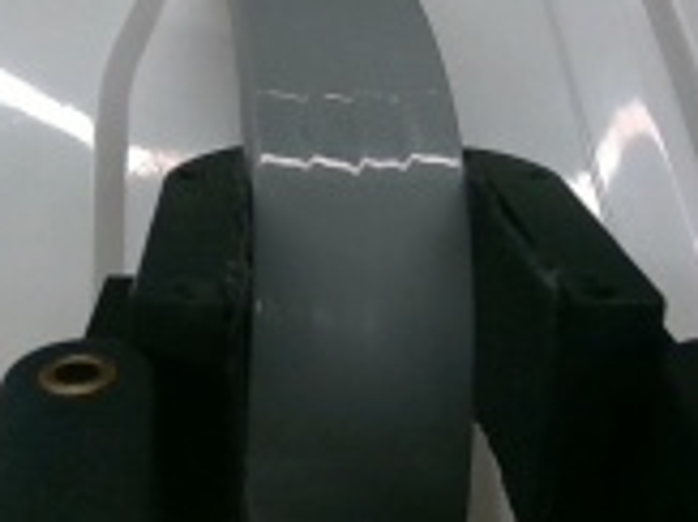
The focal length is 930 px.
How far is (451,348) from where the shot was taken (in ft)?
0.28

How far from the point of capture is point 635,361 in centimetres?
7.2

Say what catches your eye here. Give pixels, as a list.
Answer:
- grey arched handle (340, 181)

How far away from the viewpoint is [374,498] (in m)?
0.08

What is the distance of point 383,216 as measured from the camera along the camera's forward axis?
0.09m

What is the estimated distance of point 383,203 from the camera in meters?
0.09
